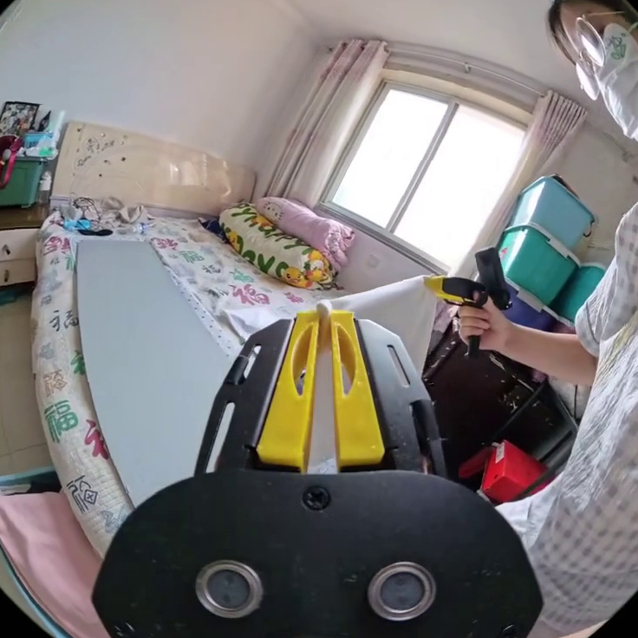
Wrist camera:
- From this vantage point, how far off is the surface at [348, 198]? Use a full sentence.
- The depth of the surface at [348, 198] is 2.47 metres.
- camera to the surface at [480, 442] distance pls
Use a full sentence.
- The surface at [480, 442] sits 1.23 metres from the camera.
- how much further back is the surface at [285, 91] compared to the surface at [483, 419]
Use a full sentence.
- The front-to-back separation from the surface at [483, 419] back to the surface at [285, 91] is 0.87 metres.
